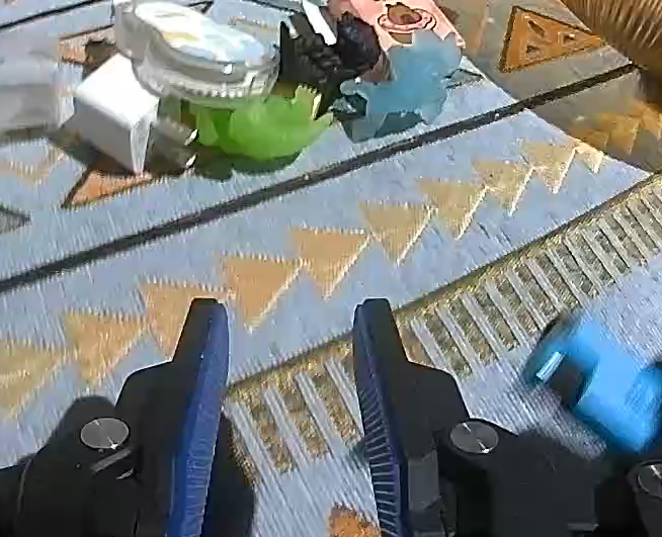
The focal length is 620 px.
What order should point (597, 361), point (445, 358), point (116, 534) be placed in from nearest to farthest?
1. point (116, 534)
2. point (597, 361)
3. point (445, 358)

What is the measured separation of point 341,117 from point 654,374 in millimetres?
153

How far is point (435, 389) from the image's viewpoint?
0.100 m

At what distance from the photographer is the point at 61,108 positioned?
219 mm

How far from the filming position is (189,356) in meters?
0.106

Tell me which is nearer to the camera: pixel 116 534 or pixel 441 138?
pixel 116 534

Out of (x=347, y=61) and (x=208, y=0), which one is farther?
(x=208, y=0)

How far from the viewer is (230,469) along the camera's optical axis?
168 millimetres

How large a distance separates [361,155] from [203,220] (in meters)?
0.066

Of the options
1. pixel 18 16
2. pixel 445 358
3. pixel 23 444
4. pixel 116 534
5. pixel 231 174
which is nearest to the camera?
pixel 116 534

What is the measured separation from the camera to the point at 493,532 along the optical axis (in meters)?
0.069

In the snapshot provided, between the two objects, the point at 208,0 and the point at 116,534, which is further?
the point at 208,0

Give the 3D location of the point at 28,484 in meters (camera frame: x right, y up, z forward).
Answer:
(-0.038, -0.030, 0.071)

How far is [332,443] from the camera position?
177mm

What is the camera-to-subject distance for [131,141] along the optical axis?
194 millimetres

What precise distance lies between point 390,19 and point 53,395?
195 mm

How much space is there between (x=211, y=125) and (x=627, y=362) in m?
0.149

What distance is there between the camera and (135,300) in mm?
188

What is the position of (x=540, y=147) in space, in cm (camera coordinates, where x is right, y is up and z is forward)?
(8.9, 4.9, 25.0)

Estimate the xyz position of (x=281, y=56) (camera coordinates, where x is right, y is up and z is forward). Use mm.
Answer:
(-17, 74, 209)

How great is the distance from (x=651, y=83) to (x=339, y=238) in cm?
20.5

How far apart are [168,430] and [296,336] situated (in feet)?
0.347

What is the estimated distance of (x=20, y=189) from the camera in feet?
0.650
